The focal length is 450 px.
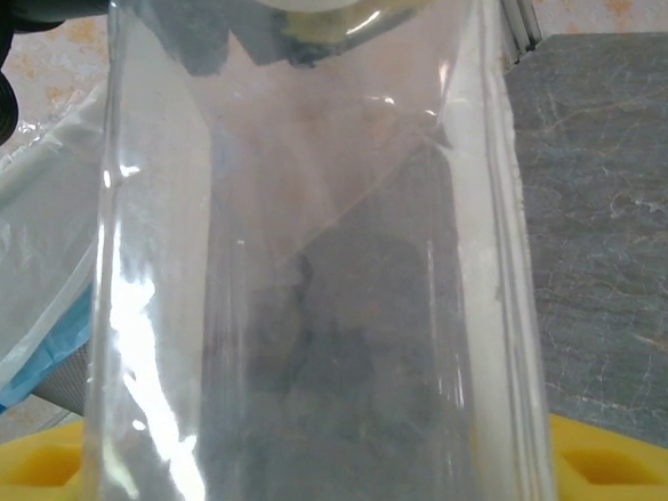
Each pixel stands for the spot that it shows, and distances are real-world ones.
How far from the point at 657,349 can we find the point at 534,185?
19.6 cm

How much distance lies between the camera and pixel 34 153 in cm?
25.2

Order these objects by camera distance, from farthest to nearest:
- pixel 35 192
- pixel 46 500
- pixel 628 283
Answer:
pixel 628 283 > pixel 35 192 > pixel 46 500

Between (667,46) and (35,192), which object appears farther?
(667,46)

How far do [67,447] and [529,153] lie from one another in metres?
0.479

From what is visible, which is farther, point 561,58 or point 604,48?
point 561,58

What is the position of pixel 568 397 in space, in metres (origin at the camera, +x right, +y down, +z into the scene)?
(0.148, 0.093, 0.281)

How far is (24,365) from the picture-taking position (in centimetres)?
28.3

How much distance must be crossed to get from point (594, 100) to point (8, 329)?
544mm

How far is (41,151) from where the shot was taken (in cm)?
25.4

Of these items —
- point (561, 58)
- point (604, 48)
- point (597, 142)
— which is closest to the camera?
point (597, 142)

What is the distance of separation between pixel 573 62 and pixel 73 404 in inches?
24.65

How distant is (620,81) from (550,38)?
171 mm

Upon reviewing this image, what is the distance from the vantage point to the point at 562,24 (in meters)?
0.592

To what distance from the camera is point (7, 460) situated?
0.066 m

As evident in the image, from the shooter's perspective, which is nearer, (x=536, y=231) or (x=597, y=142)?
(x=536, y=231)

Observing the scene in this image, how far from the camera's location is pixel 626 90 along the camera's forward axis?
0.444m

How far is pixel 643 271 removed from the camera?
310mm

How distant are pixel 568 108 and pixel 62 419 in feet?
2.458

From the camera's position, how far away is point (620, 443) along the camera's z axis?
0.071 m

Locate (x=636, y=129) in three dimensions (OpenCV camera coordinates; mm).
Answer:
(273, -109, 401)

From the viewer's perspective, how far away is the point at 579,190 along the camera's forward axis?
0.390m

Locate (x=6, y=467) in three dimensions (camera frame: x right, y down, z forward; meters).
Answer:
(-0.048, 0.032, 0.064)
